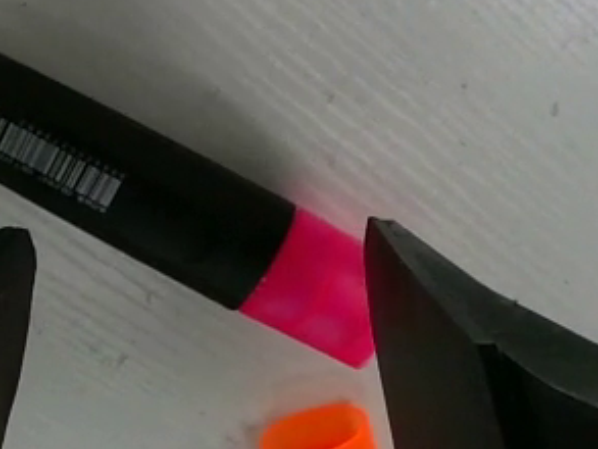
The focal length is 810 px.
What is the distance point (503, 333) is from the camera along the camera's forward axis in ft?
0.31

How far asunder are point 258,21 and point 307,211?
0.137 feet

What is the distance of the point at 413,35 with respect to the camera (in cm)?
16.9

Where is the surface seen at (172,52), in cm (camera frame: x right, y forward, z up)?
(-2.6, 16.4, 3.6)

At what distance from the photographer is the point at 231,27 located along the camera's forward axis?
163 millimetres

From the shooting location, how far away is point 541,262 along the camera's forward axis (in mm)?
197

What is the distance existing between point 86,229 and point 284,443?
2.96 inches

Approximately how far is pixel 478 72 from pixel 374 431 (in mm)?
94

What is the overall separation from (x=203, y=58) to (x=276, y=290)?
5.1 centimetres

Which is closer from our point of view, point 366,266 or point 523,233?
point 366,266

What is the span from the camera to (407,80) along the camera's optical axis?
173 millimetres

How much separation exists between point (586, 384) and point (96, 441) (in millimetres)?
152

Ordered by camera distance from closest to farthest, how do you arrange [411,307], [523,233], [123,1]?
[411,307] < [123,1] < [523,233]

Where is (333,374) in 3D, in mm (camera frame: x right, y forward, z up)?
(8, 203, -36)

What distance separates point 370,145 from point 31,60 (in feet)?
0.24

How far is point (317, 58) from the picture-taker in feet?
0.55

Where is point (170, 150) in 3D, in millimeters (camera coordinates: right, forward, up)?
(-26, 163, 15)

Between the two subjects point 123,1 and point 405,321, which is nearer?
point 405,321

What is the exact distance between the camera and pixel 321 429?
0.20 m

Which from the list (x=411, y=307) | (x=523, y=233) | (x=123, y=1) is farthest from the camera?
(x=523, y=233)

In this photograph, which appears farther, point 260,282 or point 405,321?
point 260,282

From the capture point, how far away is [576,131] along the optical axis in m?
0.18

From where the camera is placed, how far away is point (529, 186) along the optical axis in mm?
188
